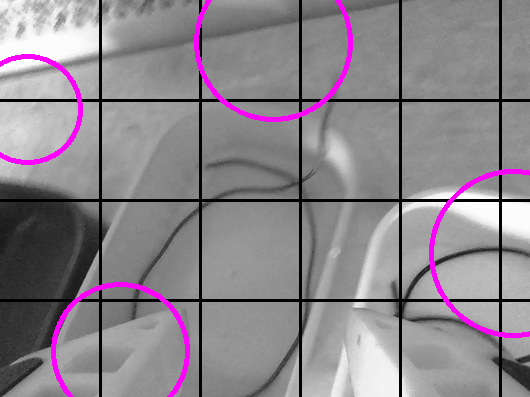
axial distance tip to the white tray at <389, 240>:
104 mm
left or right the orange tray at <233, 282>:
Left
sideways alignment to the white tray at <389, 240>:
78 mm to the right
